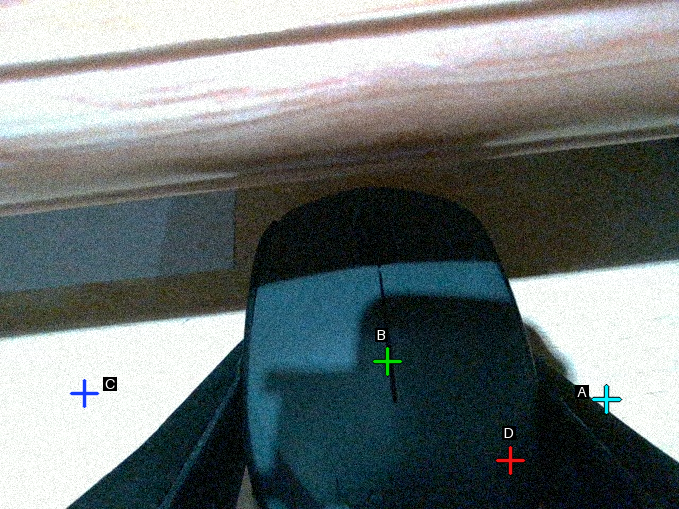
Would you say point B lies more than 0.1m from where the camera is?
nope
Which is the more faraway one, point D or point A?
point A
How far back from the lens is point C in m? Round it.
0.11m
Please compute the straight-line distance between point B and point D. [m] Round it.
0.03m
